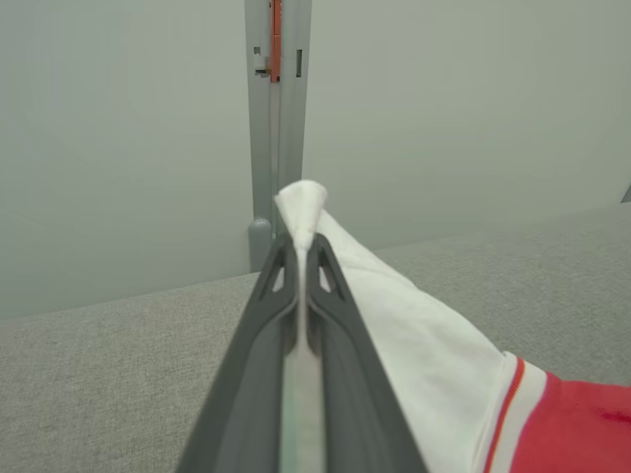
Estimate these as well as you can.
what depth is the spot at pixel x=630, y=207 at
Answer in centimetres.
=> 45.8 centimetres
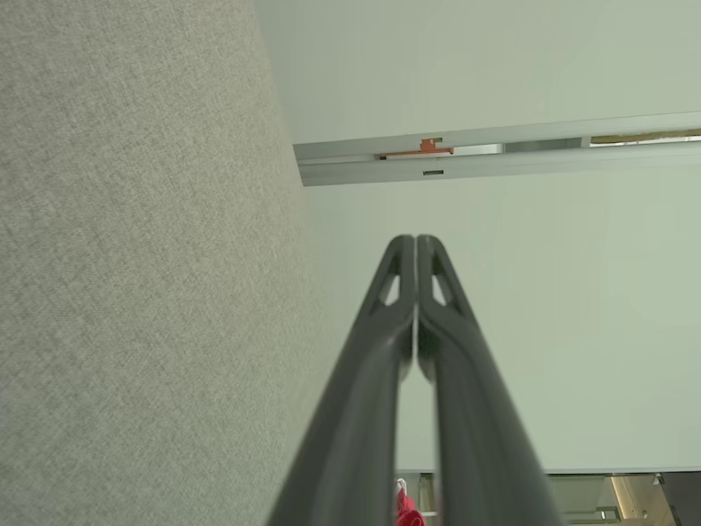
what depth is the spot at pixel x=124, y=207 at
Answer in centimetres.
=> 20.3 centimetres
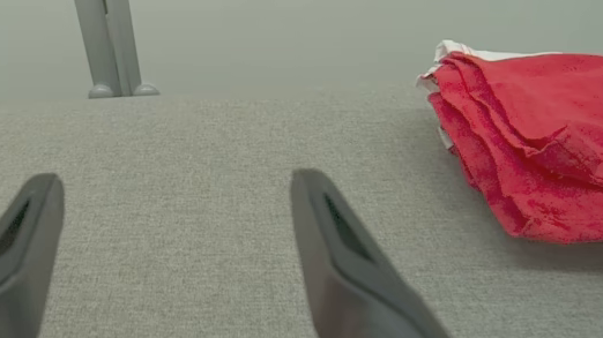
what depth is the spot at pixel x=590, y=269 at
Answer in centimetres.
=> 32.2 centimetres
